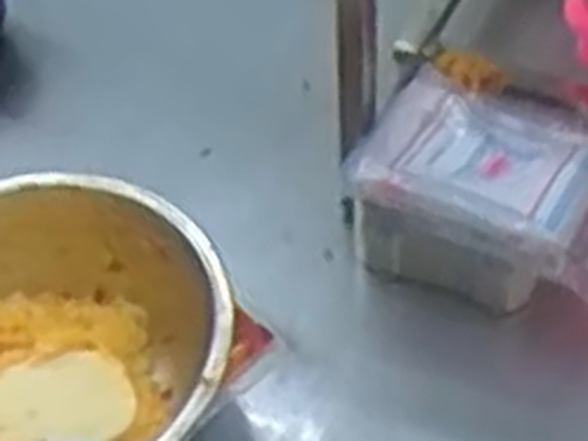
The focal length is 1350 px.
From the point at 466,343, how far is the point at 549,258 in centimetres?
10.8

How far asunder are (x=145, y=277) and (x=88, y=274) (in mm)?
28

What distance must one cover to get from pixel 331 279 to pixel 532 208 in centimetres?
13.7

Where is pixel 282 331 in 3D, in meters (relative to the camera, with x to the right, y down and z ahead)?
(-0.006, 0.057, 0.692)

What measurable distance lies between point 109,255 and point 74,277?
0.069 ft

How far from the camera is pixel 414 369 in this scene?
2.259ft

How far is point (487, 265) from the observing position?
0.64 meters

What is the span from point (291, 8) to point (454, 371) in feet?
0.90

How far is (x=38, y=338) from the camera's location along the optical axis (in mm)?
659

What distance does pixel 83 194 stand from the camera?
657mm

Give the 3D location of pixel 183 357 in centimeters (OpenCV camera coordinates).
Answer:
(-5.6, 6.9, 68.3)

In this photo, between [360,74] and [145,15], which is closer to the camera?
[360,74]

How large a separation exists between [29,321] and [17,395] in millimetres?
42

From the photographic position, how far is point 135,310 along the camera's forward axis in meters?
0.68

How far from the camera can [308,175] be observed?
2.465ft

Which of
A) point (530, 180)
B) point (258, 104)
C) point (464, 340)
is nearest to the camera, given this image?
point (530, 180)

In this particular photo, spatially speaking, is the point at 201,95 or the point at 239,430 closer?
the point at 239,430

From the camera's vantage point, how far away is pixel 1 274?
2.180 ft

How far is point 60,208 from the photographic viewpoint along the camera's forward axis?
0.66 meters

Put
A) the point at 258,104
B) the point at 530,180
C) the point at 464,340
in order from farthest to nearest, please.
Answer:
1. the point at 258,104
2. the point at 464,340
3. the point at 530,180

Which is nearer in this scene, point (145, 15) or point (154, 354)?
point (154, 354)

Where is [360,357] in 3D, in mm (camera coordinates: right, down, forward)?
(34, 70, 688)

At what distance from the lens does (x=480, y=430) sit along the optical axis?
666mm
